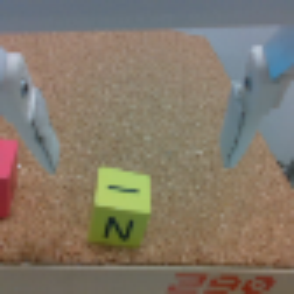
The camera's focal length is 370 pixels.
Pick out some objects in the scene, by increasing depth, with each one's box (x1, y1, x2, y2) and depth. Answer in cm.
- yellow-green cube: [88, 168, 150, 248], 22.0 cm
- red block: [0, 140, 18, 217], 23.1 cm

